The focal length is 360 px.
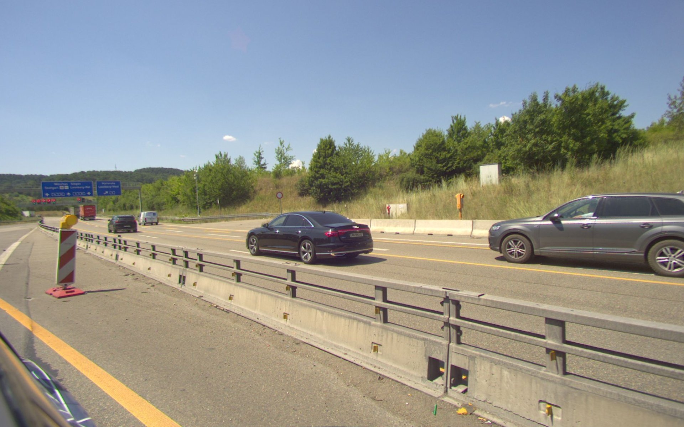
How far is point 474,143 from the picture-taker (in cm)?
3994

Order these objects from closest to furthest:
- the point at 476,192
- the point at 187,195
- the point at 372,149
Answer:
1. the point at 476,192
2. the point at 372,149
3. the point at 187,195

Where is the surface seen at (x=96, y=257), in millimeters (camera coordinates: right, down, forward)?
(-8660, 1599, 12814)

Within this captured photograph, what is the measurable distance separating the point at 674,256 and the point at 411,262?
210 inches

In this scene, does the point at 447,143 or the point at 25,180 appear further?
the point at 25,180

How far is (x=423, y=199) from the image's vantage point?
25.4 meters

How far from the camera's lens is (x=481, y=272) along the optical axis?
781cm

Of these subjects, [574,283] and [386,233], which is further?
[386,233]

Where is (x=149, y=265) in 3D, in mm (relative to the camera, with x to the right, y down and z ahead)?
(-4700, 1311, 8901)

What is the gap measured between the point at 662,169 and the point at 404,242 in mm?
16367

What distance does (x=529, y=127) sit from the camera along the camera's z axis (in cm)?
2182

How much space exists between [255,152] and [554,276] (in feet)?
235

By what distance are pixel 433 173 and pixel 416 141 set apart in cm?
601

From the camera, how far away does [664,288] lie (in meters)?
5.95

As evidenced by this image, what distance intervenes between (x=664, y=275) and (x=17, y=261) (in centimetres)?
1849

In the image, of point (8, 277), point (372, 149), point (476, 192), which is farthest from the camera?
point (372, 149)

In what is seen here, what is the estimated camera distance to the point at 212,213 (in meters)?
57.5

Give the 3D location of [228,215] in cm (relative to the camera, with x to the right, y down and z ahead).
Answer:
(-1649, 45, 5422)

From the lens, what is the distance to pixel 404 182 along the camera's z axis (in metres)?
42.0

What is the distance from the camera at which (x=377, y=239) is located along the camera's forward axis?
26.7 feet

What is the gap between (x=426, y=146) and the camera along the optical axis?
4154cm

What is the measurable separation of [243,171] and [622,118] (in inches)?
1956

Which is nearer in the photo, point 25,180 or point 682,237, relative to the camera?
point 682,237
